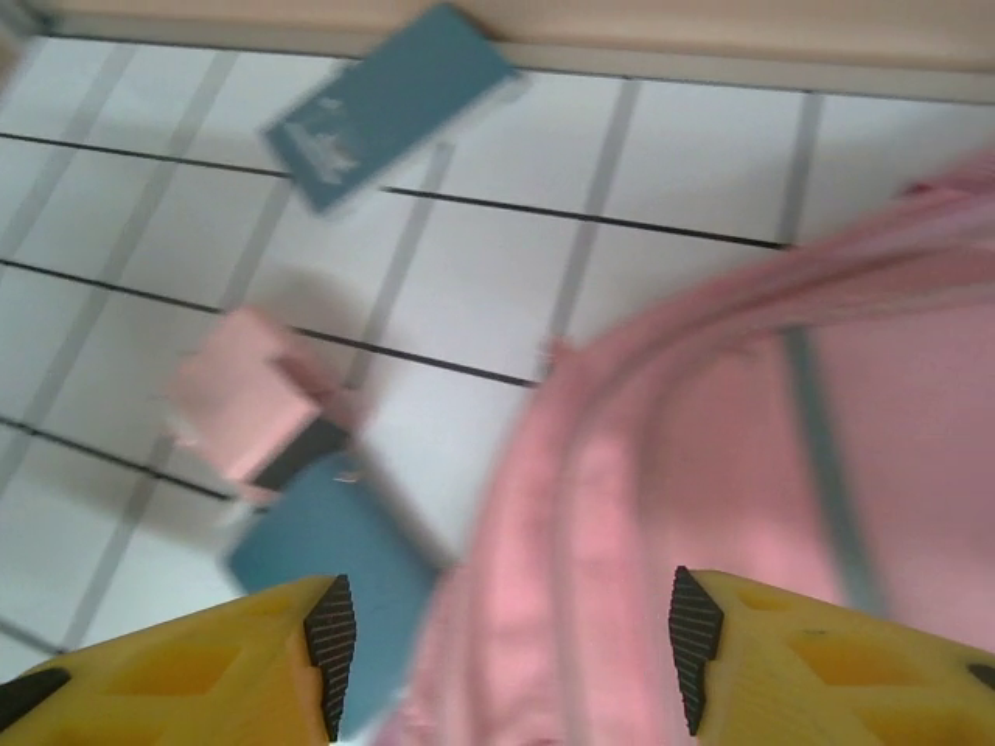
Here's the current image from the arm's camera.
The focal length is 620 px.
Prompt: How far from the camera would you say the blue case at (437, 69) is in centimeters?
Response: About 37.8 centimetres

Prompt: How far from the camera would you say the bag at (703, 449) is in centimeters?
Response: About 23.9 centimetres

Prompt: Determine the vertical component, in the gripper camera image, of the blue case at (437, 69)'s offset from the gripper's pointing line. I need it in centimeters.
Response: Up: 7.6 centimetres

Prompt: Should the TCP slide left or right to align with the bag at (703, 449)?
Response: Right

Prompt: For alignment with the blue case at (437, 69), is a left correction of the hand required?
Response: Yes

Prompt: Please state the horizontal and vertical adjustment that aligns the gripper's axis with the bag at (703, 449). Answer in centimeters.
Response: Right: 7.8 centimetres; down: 5.9 centimetres

